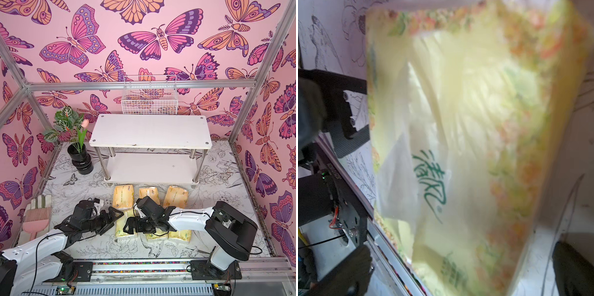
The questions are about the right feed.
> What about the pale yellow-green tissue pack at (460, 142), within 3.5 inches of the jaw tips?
yes
